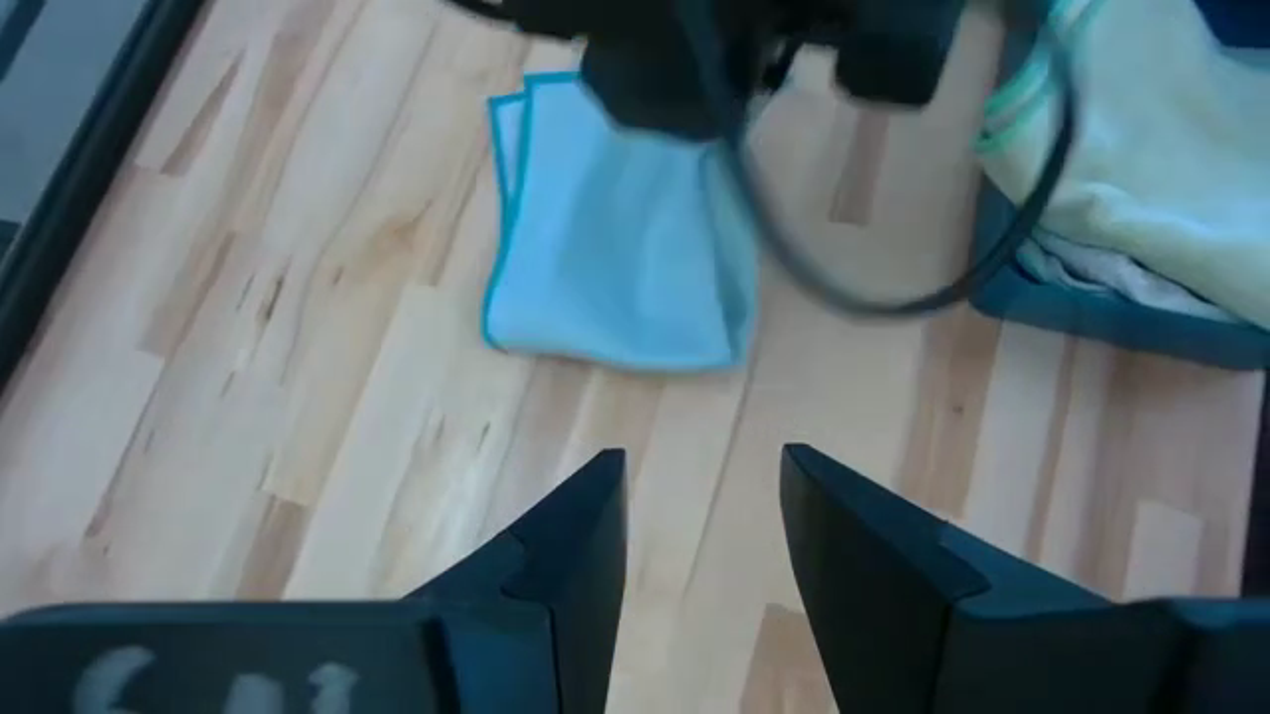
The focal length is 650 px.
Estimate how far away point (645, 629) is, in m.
0.349
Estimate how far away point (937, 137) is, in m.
0.401
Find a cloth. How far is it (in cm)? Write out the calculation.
Location: (624, 280)
Endpoints: (503, 219), (751, 226)
Apparent size = √((751 − 503)² + (226 − 219)²) = 248 px
Physical size ≈ 15.5 cm
Distance from the camera = focal length × physical size / apparent size = 650 × 15.5 / 248 = 40.6 cm
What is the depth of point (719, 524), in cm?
35.9
